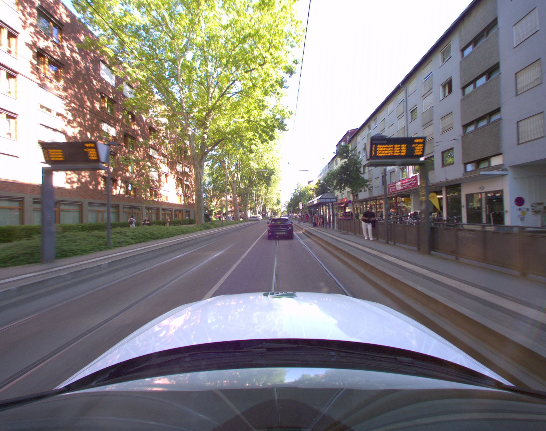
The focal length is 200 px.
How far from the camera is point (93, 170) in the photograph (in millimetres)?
6088

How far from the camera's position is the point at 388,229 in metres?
8.50

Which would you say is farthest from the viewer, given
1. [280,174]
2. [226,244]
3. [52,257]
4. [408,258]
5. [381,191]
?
[280,174]

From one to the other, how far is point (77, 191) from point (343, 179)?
28.4m

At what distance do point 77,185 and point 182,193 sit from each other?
70.9ft

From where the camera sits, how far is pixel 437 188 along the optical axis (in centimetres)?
1842

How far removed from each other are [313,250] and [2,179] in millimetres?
21436

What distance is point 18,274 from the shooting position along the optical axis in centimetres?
474

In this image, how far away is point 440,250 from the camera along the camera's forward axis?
5826 mm

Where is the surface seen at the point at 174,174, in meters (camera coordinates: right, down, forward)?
(-18.89, -7.30, 37.66)

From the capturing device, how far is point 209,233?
1492cm

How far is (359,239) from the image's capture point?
9819 mm

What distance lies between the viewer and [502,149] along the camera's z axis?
12.4 metres

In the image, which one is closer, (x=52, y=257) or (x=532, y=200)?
(x=52, y=257)

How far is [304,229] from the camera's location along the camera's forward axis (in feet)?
59.0

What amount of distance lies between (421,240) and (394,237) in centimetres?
194

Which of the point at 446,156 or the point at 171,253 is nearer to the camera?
the point at 171,253

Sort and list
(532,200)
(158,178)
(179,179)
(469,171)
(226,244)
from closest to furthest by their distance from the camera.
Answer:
(226,244)
(532,200)
(469,171)
(158,178)
(179,179)

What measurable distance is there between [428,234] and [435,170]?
51.0 ft

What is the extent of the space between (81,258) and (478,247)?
37.1 feet

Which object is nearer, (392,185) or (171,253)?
(171,253)

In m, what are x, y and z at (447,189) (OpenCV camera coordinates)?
(13.91, -1.97, 16.70)

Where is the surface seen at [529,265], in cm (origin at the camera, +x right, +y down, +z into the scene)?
(467, 93, 378)
